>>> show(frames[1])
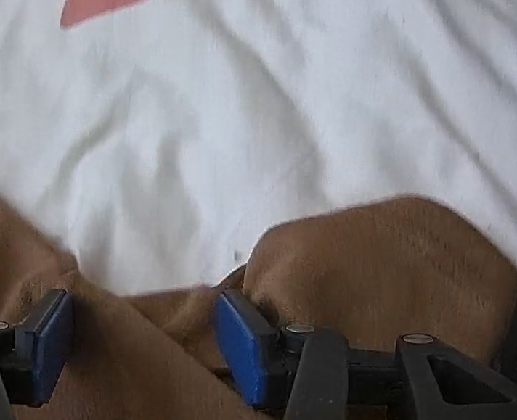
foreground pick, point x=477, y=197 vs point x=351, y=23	point x=477, y=197
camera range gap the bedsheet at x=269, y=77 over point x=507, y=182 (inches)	1
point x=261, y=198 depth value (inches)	7
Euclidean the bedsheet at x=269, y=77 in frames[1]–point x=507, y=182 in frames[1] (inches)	4
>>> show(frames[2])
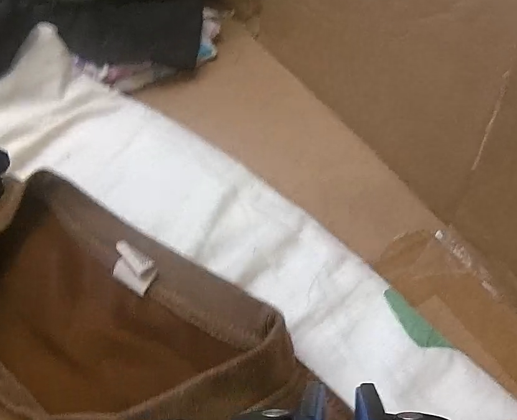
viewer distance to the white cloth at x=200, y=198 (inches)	11
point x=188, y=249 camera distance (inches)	10
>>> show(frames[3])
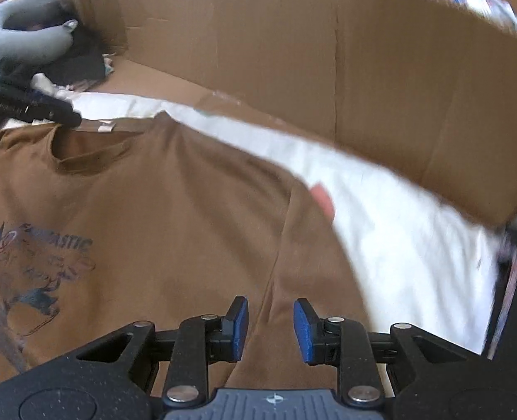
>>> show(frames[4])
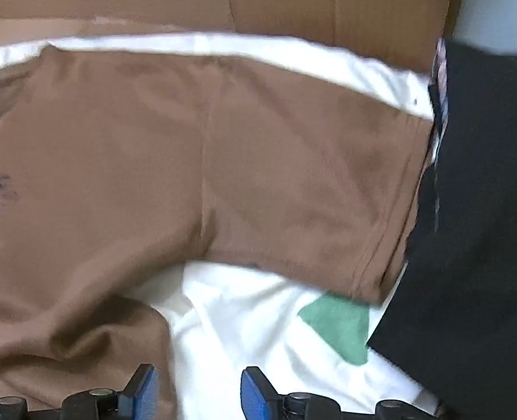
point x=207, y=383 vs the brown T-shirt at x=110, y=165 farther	brown T-shirt at x=110, y=165
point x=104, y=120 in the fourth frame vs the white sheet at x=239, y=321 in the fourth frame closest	white sheet at x=239, y=321 in the fourth frame
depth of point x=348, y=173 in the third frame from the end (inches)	12
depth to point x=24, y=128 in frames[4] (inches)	15
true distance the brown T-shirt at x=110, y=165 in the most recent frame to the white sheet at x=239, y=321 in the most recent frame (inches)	7
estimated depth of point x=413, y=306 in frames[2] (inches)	9
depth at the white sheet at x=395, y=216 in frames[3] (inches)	11
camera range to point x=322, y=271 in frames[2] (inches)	9
